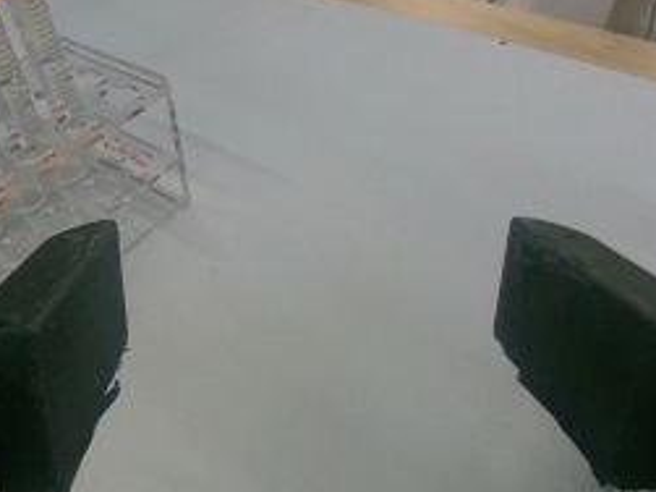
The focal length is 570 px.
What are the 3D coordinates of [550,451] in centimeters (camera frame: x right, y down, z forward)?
(8.0, 7.5, 21.3)

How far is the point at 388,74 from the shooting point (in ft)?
1.278

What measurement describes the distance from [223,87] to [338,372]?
0.740ft

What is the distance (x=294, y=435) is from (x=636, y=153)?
0.255 meters

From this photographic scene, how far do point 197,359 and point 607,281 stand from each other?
18.2 centimetres

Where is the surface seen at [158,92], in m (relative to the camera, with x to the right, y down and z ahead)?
(-0.074, -0.067, 0.243)

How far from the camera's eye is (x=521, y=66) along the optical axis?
40.0 cm

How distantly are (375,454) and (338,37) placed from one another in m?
0.315

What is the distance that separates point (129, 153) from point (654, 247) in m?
0.259

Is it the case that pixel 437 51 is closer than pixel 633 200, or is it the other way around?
pixel 633 200

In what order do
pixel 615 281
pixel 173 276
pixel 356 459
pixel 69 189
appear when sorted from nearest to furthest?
pixel 615 281, pixel 356 459, pixel 69 189, pixel 173 276

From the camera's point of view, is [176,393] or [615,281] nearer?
[615,281]

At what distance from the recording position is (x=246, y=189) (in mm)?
306

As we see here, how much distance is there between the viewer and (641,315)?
2.91 inches

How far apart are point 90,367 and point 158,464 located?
13.8 cm

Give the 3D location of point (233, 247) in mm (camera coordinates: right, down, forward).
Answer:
(-47, 1, 277)

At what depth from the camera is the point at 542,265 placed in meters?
0.091

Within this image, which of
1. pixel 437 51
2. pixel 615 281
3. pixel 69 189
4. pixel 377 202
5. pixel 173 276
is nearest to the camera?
pixel 615 281

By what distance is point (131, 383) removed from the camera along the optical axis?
0.730 ft

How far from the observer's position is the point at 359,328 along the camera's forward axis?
247 mm

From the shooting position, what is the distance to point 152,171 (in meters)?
0.266

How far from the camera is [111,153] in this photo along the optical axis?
28.5 cm

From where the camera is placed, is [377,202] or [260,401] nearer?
[260,401]
